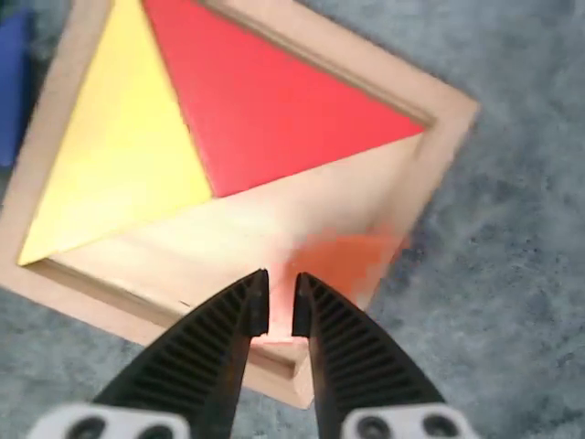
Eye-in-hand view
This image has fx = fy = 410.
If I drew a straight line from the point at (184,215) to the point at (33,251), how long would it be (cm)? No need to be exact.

5

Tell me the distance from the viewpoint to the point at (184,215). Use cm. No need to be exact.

14

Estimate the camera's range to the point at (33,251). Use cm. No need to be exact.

14

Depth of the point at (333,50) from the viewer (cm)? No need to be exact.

13

